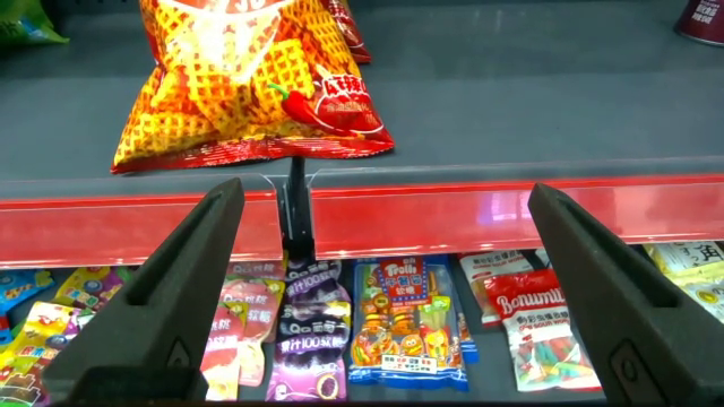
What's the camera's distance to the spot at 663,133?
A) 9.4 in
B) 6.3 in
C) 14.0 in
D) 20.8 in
A

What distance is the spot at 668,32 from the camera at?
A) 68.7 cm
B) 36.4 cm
B

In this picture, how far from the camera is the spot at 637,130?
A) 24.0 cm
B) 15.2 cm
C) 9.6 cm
A

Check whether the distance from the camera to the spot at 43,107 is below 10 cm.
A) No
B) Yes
A

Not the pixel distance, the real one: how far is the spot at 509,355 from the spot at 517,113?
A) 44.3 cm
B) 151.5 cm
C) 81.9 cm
A

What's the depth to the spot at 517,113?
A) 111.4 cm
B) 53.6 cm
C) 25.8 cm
C

